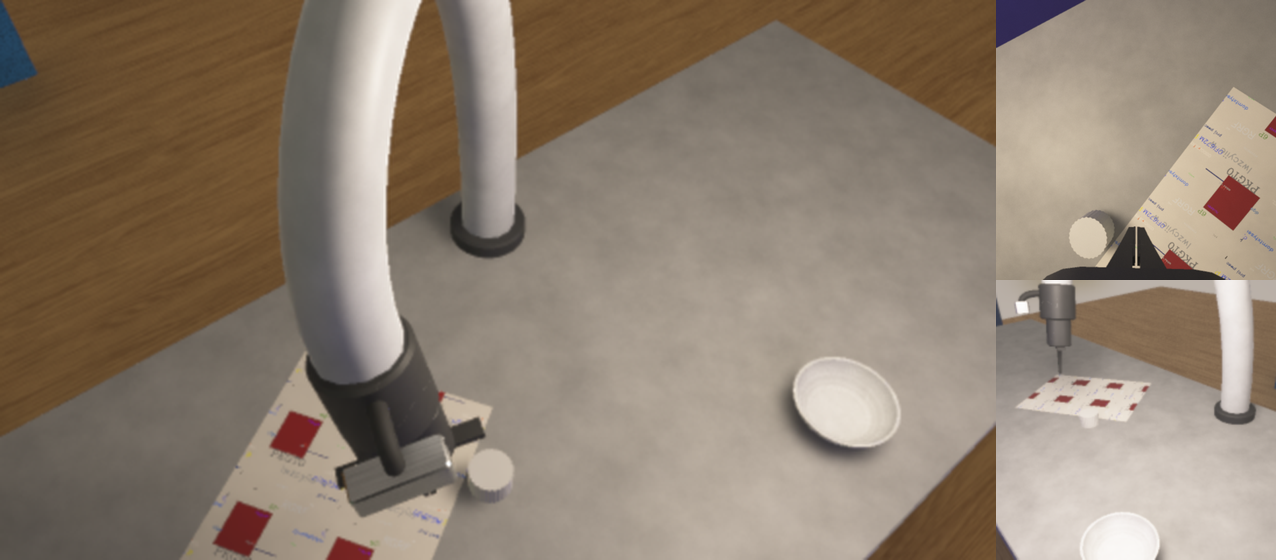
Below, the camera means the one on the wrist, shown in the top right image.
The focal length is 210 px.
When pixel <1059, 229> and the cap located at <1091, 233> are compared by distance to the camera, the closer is the cap located at <1091, 233>.
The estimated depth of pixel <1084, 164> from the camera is 24.9 cm.
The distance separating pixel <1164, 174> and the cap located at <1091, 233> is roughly 9.9 cm.
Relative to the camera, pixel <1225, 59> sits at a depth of 22.4 cm.
